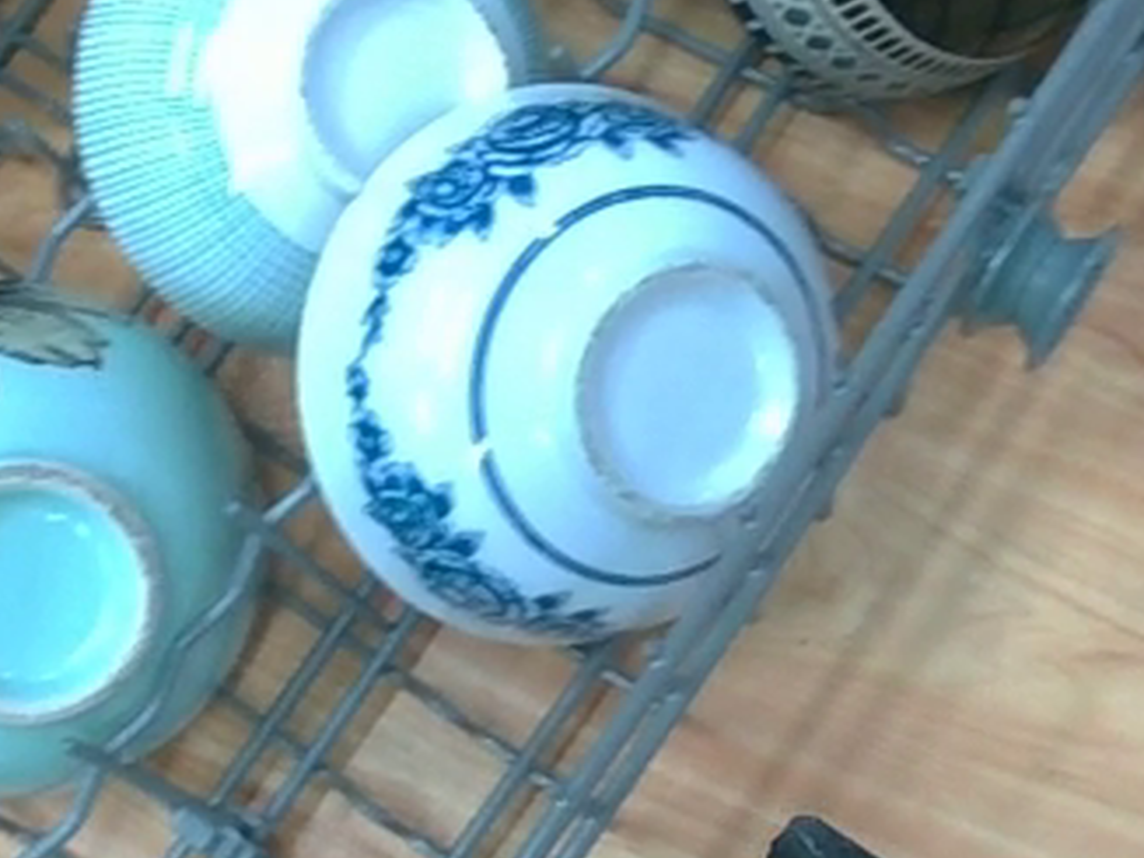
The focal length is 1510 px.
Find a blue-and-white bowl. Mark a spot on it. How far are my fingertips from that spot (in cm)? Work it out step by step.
Where the fingertips would meet: at (370, 848), depth ≈ 14.9 cm
Blue-and-white bowl: at (572, 316), depth ≈ 26.8 cm
Forward = object depth − fingertip depth = 26.8 − 14.9 = 11.9 cm
Right of the fingertips ≈ 3.1 cm
Down from the fingertips ≈ -7.9 cm
Straight-line distance = √(forward² + right² + down²) = √(11.9² + 3.1² + (-7.9)²) = 14.6 cm
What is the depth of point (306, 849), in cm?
36.7
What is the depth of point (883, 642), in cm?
34.4
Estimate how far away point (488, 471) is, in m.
0.28
